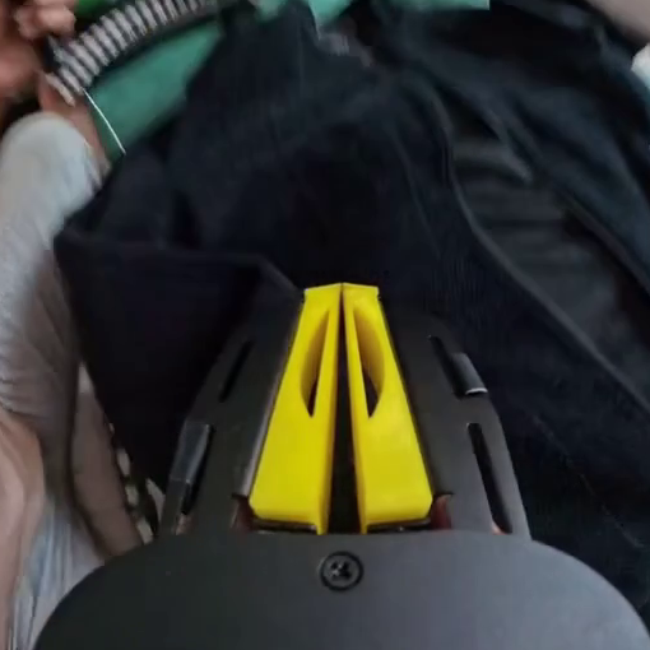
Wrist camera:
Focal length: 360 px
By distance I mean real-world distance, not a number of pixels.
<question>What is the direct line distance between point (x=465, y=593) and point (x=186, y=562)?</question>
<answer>1.7 in</answer>
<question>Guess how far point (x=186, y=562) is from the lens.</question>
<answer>1.9 in</answer>
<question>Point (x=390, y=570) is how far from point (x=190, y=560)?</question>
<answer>1.2 in</answer>
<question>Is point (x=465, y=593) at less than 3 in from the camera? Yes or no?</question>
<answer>yes</answer>
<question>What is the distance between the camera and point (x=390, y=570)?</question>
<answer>1.8 in</answer>
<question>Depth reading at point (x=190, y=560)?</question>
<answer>1.9 in</answer>
